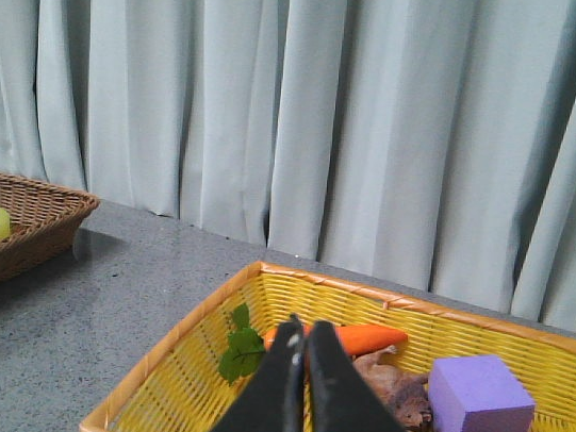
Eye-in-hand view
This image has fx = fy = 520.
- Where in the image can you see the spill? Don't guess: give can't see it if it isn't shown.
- can't see it
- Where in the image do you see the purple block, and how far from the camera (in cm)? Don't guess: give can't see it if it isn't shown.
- 480,401, 40 centimetres
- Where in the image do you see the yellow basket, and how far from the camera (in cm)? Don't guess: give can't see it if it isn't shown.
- 163,376, 41 centimetres
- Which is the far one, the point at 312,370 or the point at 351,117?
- The point at 351,117 is the farther one.
